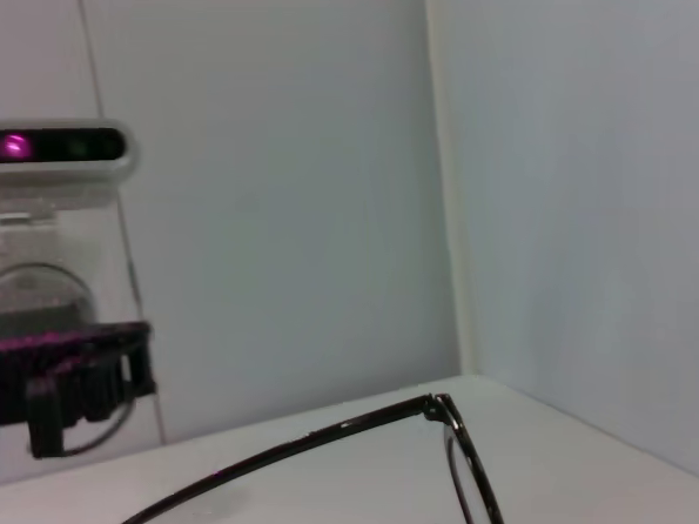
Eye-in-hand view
Determine whether the surface at column 24, row 455 is positioned at a distance of less than 1 metre from the camera. (Y/N)
Y

Tell me how far it is between the surface at column 103, row 468 and the surface at column 488, row 284. Measure in m. Roughly is fine.
That's roughly 0.48 metres.

How far off is the surface at column 24, row 455 from the surface at column 233, row 72 in m? Roughly is fine.
Roughly 0.46 metres.

I'd like the distance from the camera to the surface at column 661, row 187. Measure in m. Roughly is fine.
About 0.58 metres.

is the surface at column 414, row 349 more distant from the lens than the surface at column 233, row 72
(Y/N)
Y

Is the surface at column 488, row 284 nearer than 0.37 metres to the camera or not? (Y/N)
N

